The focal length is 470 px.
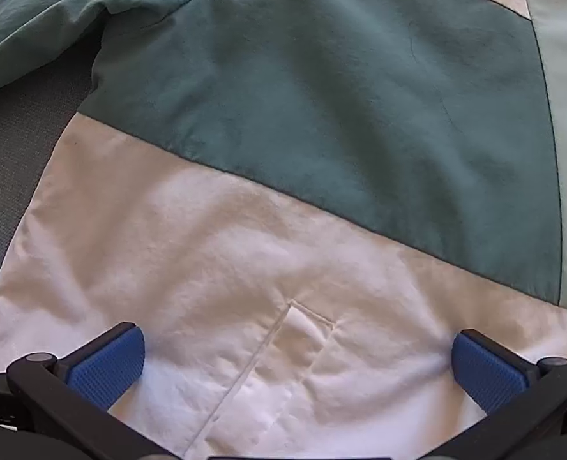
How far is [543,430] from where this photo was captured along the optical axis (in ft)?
0.22

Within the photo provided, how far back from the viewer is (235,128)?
15.9 centimetres

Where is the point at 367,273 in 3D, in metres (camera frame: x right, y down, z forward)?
(0.026, 0.014, 0.147)

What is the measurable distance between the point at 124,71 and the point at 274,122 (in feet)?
0.18

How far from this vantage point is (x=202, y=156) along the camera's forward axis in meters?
0.16

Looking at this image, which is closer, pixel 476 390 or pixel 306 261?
pixel 476 390

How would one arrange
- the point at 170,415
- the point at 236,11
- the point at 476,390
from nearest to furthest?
1. the point at 476,390
2. the point at 170,415
3. the point at 236,11

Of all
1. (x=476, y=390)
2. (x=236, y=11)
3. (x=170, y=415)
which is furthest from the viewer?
(x=236, y=11)

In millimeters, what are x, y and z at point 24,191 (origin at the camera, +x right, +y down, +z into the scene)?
(-102, -15, 167)

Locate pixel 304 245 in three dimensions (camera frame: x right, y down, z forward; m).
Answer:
(0.007, 0.005, 0.150)

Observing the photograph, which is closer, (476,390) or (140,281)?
(476,390)

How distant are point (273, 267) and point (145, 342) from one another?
0.157ft

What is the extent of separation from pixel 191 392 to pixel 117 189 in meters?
0.07

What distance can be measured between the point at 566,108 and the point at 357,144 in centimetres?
8.9

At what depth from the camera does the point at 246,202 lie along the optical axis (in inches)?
6.05

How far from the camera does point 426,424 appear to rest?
0.439 ft

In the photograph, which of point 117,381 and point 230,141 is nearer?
point 117,381

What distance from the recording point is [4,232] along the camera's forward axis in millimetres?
164

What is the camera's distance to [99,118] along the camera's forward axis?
0.15 metres

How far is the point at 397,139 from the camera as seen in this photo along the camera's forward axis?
0.16m

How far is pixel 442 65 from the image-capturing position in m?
0.17

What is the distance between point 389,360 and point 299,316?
0.101 feet

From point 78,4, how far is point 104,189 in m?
0.07
